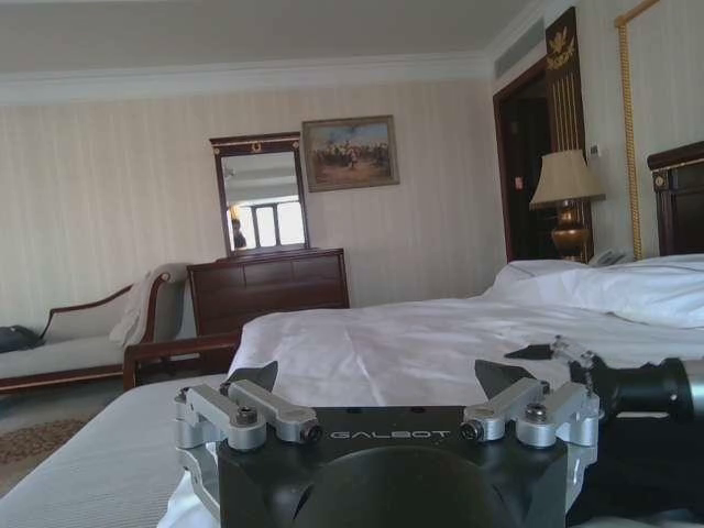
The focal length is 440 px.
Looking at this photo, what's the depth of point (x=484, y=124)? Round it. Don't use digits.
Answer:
Three hundred ninety-six centimetres
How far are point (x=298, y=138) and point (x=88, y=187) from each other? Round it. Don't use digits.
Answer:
One hundred seventy-five centimetres
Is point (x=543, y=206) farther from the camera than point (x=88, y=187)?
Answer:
No
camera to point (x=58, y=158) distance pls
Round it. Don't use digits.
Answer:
Three hundred forty-five centimetres
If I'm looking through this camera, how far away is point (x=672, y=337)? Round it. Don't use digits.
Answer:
Ninety-three centimetres
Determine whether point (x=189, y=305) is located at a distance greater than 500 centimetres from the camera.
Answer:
No
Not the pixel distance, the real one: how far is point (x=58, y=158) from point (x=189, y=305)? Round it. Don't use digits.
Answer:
One hundred fifty-seven centimetres
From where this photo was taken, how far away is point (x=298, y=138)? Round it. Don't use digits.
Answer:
Three hundred sixty-five centimetres
